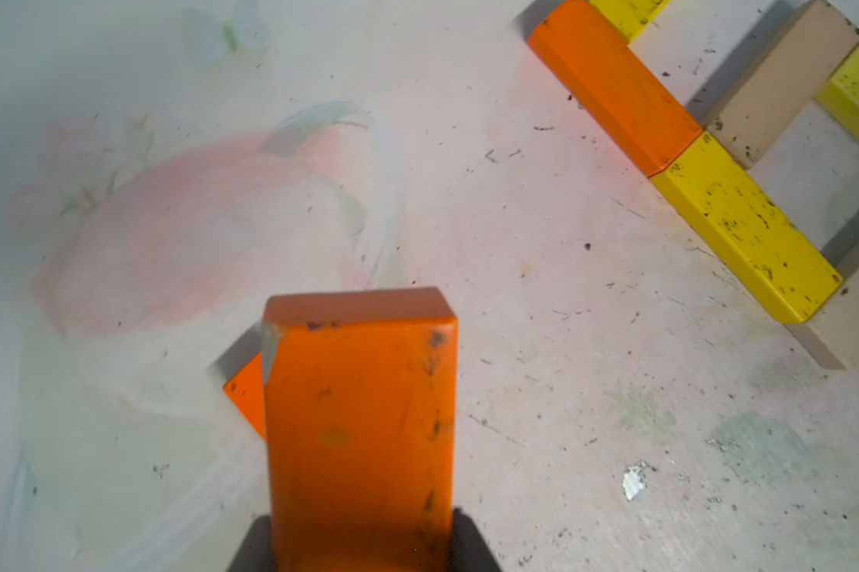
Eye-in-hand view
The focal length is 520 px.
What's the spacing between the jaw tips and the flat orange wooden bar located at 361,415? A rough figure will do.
3 centimeters
